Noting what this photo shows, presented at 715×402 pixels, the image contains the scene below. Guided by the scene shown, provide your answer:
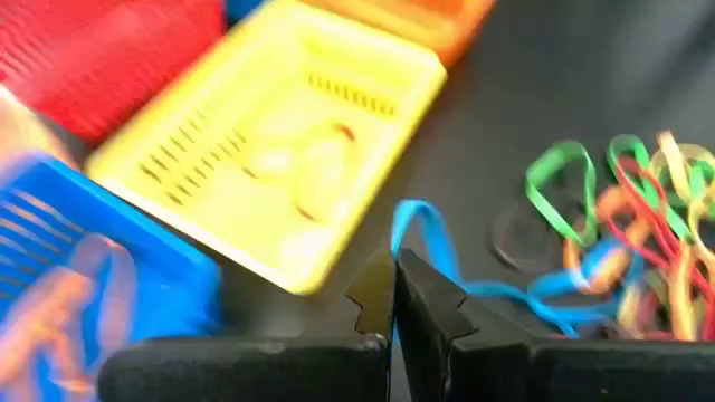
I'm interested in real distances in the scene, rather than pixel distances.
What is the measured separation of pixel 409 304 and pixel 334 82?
0.655 feet

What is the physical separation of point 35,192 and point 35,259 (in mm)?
38

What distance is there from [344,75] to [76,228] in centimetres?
18.0

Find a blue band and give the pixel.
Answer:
[430, 241]

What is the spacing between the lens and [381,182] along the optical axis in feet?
0.757

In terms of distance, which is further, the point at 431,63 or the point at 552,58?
the point at 552,58

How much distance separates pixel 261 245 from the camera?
205mm

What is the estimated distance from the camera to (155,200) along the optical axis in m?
0.191

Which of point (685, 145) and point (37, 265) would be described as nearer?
point (37, 265)

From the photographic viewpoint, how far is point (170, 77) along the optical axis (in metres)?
0.262

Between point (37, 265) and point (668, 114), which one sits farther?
point (668, 114)

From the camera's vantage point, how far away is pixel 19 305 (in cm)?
18.3

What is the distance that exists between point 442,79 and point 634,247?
168mm

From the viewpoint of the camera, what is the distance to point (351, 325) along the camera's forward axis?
0.203ft

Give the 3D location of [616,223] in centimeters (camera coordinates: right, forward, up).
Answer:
(15.3, 21.5, -1.1)

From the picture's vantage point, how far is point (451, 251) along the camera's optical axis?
0.209m

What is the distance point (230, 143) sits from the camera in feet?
0.746

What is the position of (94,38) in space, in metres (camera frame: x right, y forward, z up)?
(-0.154, 0.207, 0.097)
